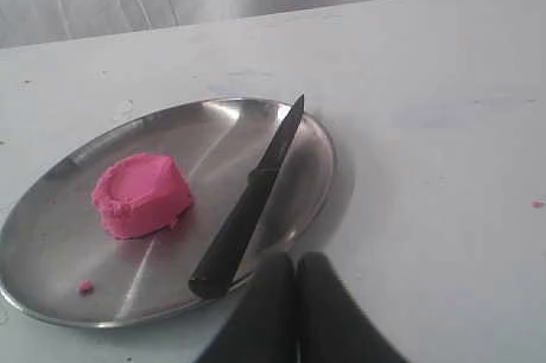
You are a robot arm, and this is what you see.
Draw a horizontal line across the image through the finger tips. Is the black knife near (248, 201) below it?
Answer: nope
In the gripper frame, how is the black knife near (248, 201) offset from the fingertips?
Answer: 2.3 centimeters left, 10.1 centimeters down and 25.3 centimeters forward
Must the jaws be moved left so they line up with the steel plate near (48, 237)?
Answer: yep
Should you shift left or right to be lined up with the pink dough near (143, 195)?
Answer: left
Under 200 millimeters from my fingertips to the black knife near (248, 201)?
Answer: nope
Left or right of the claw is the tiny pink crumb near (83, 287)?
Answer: left
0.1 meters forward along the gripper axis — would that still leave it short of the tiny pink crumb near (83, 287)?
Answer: yep
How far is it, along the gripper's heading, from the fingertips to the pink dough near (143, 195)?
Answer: 28.5 centimeters
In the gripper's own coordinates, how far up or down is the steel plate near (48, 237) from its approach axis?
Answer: 15.8 centimeters down
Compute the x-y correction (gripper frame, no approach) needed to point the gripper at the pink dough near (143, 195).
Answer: 10.1 centimeters left and 11.1 centimeters down
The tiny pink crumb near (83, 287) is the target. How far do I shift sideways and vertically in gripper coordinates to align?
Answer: 13.4 centimeters left and 15.7 centimeters down
